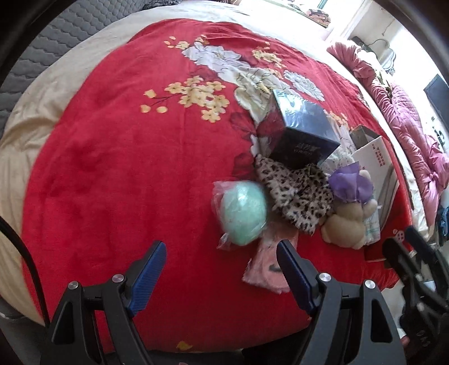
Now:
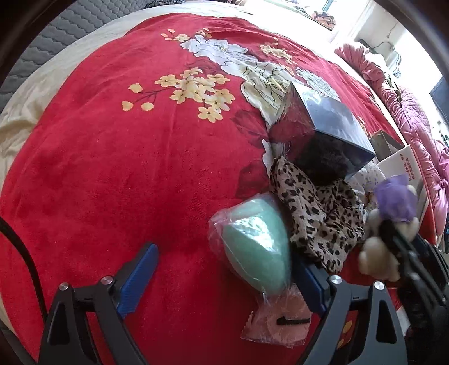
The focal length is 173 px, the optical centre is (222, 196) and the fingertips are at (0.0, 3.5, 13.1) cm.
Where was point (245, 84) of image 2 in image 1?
[238, 90]
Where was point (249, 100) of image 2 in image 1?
[241, 103]
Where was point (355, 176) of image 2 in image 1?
[327, 162]
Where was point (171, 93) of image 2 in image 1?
[179, 98]
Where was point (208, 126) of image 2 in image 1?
[210, 125]
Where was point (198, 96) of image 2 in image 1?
[201, 101]
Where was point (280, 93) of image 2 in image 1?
[267, 96]
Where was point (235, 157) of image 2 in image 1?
[230, 148]
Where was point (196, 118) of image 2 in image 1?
[200, 119]
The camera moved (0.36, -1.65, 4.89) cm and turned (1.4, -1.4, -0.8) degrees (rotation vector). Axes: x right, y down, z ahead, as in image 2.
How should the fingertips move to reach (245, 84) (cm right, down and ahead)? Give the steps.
In image 1: (238, 90)
Lens distortion: too large to triangulate
Depth ≈ 18.8 cm
Right of the camera ≈ 3.0 cm
Down from the camera ≈ -14.4 cm
From the fingertips = (right, down, depth) - fingertips = (3.0, -14.4, 18.8) - (0.0, 3.5, 13.1) = (3.0, -17.9, 5.7) cm
Would the fingertips close on that exact spot? no
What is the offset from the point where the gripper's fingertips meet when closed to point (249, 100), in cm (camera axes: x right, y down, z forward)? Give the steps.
In image 1: (241, 103)
Lens distortion: too large to triangulate
Depth ≈ 17.8 cm
Right of the camera ≈ 3.2 cm
Down from the camera ≈ -11.2 cm
From the fingertips = (right, down, depth) - fingertips = (3.2, -11.2, 17.8) - (0.0, 3.5, 13.1) = (3.2, -14.7, 4.7) cm
Would the fingertips close on that exact spot? no
